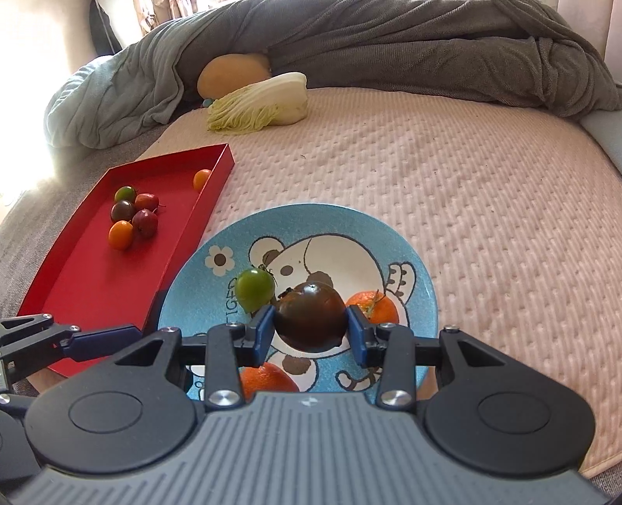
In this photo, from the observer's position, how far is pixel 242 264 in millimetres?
256

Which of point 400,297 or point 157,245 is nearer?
point 400,297

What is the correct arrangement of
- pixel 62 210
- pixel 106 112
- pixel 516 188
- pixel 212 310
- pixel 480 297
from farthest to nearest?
pixel 106 112 → pixel 62 210 → pixel 516 188 → pixel 212 310 → pixel 480 297

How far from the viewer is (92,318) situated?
0.796 feet

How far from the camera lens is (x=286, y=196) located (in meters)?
0.320

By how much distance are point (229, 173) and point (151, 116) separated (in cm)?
40.1

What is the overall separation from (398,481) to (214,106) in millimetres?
564

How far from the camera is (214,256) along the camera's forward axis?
0.249 meters

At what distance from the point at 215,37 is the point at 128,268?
1.817ft

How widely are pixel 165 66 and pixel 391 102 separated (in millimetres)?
510

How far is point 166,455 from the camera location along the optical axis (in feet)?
0.118

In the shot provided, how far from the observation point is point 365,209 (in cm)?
28.2

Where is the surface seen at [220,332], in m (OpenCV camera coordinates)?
(-0.031, 0.030, 0.093)

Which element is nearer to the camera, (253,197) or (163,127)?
(253,197)

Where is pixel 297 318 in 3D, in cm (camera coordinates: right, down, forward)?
(-0.5, 3.3, 12.6)

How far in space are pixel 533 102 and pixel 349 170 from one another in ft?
1.448

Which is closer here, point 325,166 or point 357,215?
point 357,215

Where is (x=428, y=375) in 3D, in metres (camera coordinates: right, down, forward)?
(0.071, 0.078, 0.151)

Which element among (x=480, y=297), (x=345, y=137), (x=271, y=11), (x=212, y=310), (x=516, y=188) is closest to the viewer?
(x=480, y=297)

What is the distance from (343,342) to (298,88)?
379mm

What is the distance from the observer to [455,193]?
0.279m

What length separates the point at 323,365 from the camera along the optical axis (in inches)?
7.45

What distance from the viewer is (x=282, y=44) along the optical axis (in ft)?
1.799
